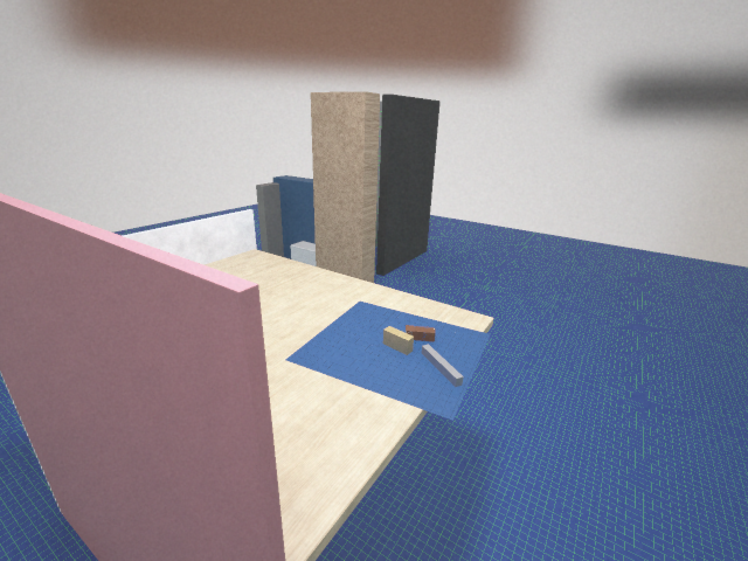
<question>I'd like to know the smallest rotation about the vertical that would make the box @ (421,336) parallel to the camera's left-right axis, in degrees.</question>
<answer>7°</answer>
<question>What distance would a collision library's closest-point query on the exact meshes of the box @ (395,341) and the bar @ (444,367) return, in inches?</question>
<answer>1 inch</answer>
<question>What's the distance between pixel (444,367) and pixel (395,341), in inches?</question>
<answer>6 inches</answer>
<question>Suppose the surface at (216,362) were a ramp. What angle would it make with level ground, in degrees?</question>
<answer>90°</answer>
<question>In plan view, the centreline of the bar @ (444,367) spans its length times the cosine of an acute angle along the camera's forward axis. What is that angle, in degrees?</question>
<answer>26°</answer>
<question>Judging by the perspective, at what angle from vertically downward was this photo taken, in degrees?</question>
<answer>67°</answer>
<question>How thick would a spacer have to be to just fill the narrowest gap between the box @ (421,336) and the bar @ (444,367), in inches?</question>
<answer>2 inches</answer>
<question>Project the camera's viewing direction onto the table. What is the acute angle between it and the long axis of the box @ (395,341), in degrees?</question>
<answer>50°</answer>
